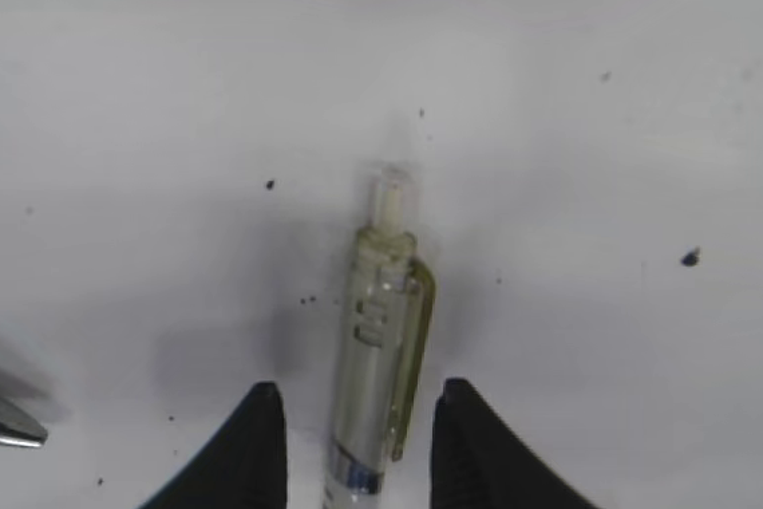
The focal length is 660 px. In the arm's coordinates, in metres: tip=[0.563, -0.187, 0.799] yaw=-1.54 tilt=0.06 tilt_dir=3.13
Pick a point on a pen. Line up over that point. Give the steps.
Pen: at (376, 330)
Spot straight below the gripper: (355, 393)
Gap right in the picture ≈ 0.003 m
Gap up in the picture ≈ 0.014 m
Picture right, in the arm's axes = (cos(yaw), sin(yaw)) = (cos(-1.54), sin(-1.54)) = (0.031, -1.000)
Picture up, in the arm's axes = (-sin(yaw), cos(yaw)) = (1.000, 0.031)
Move = gap right * picture right + gap up * picture up = 0.003 * (0.031, -1.000) + 0.014 * (1.000, 0.031) = (0.014, -0.003) m
Goal = tip + move = (0.563, -0.187) + (0.014, -0.003) = (0.577, -0.190) m
Length of the move = sqrt(0.014^2 + (-0.003)^2) = 0.014 m
Lined up to begin with (within 0.02 m)? 0.014 < 0.02, so yes
